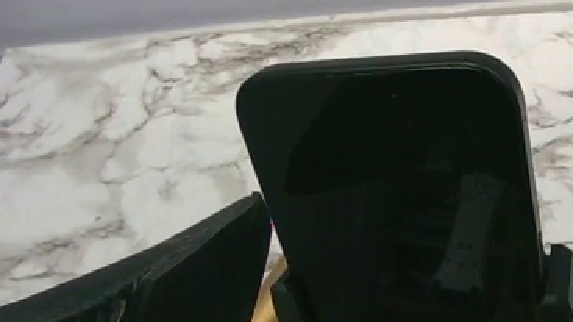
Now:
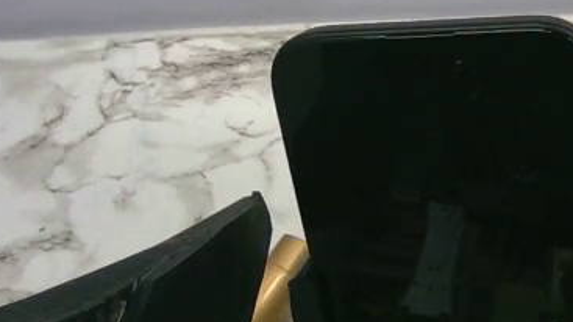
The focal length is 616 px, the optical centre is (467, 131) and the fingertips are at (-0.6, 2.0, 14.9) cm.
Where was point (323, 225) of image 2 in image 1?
[299, 237]
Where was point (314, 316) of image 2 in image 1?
[295, 316]
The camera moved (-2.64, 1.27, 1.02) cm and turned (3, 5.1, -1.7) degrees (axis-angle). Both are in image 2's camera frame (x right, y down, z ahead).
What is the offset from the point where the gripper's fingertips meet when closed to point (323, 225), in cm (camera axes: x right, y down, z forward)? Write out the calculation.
In image 1: (299, 237)
Lens distortion: small
Without the rotation = (299, 237) rotated by (-3, -5.1, 1.7) degrees = (233, 268)
Parallax in x = 233 - 323 = -90 px
Pixels from centre = 233 - 467 = -234 px
Depth = (focal length · move right - pixels from centre · move ahead) / parallax = (616 · (-2.64) - (-234) · 1.02) / (-90) = (-1626.24 - (-238.68)) / (-90) = -1387.56 / (-90) = 15.4 cm
Right of the camera = (x - centre x) · depth / focal length = (323 - 467) · 15.4 / 616 = -3.6 cm
Down from the camera = (y - centre y) · depth / focal length = (225 - 131) · 15.4 / 616 = 2.4 cm
Offset = (right, down, depth) - fingertips = (-3.6, 2.4, 15.4) - (-0.6, 2.0, 14.9) = (-3.0, 0.4, 0.5) cm
Between the fingers? maybe
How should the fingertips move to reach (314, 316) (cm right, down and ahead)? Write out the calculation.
In image 1: (295, 316)
Lens distortion: small
Without the rotation = (295, 316) rotated by (-3, -5.1, 1.7) degrees = (224, 352)
Parallax in x = 224 - 314 = -90 px
Pixels from centre = 224 - 467 = -243 px
Depth = (focal length · move right - pixels from centre · move ahead) / parallax = (616 · (-2.64) - (-243) · 1.02) / (-90) = (-1626.24 - (-247.86)) / (-90) = -1378.38 / (-90) = 15.3 cm
Right of the camera = (x - centre x) · depth / focal length = (314 - 467) · 15.3 / 616 = -3.8 cm
Down from the camera = (y - centre y) · depth / focal length = (316 - 131) · 15.3 / 616 = 4.6 cm
Offset = (right, down, depth) - fingertips = (-3.8, 4.6, 15.3) - (-0.6, 2.0, 14.9) = (-3.2, 2.6, 0.4) cm
Between the fingers? no
